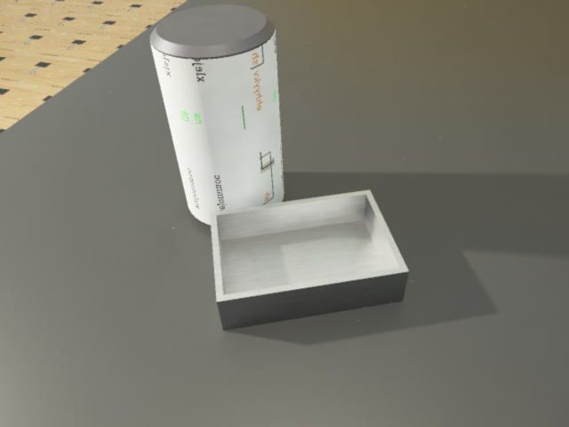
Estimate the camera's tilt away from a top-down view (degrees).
48°.
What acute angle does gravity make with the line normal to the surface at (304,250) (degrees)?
0°.
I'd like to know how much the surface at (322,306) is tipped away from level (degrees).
90°.
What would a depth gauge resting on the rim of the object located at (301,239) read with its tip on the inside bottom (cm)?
2.1 centimeters.
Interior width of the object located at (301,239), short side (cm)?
6.1 centimeters.
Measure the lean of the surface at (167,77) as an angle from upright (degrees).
0°.
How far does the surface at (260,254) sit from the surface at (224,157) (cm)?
6.3 centimeters.
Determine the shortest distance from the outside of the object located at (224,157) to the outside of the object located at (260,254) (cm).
0.5 centimeters.
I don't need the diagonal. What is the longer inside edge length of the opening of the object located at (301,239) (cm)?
9.2 centimeters.
